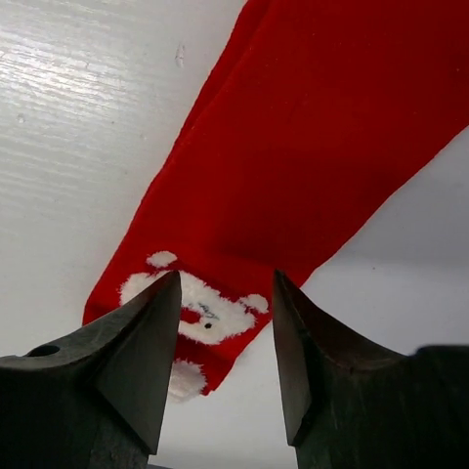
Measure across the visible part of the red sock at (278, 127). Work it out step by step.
True span ≈ 8.2 cm
Edges: (216, 67), (369, 215)
Span in pixels = √((369 - 216)² + (215 - 67)²) = 213 px
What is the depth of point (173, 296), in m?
0.135
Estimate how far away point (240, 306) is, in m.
0.184
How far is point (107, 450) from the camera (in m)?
0.075
